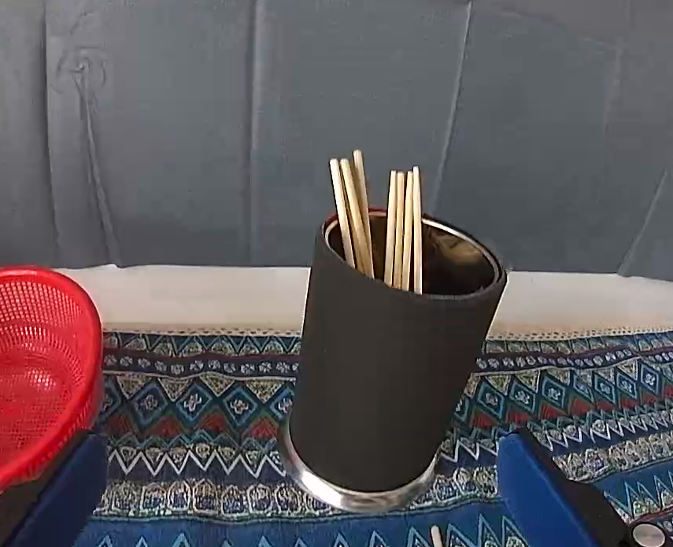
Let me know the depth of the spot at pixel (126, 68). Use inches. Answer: 15.3 in.
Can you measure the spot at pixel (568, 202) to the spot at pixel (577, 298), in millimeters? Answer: 154 mm.
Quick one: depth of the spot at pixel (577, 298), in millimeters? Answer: 636 mm.
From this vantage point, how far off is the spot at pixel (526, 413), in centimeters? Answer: 39.4 cm.
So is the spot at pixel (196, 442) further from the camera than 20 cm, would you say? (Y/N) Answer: Y.
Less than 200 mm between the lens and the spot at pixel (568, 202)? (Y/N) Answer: N.
